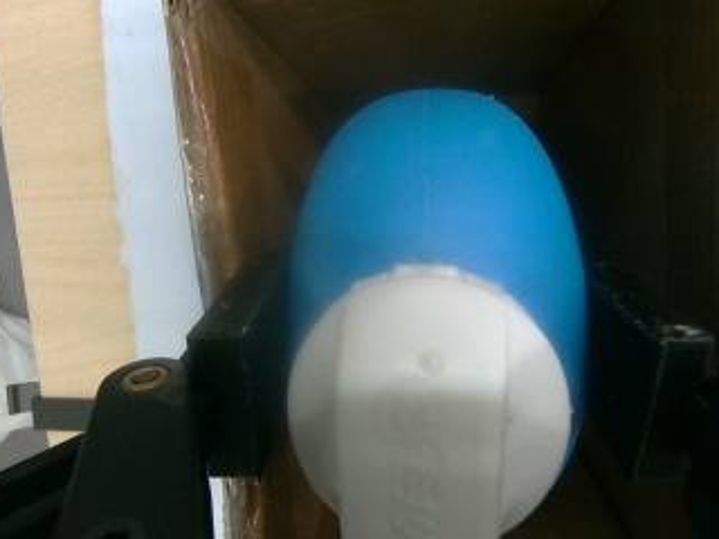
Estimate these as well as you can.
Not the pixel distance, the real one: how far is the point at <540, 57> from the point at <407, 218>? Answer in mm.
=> 123
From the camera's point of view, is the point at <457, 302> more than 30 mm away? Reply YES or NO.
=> YES.
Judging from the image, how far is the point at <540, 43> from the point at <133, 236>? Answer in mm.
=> 230
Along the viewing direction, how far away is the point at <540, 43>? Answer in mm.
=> 151
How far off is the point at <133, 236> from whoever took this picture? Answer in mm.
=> 278
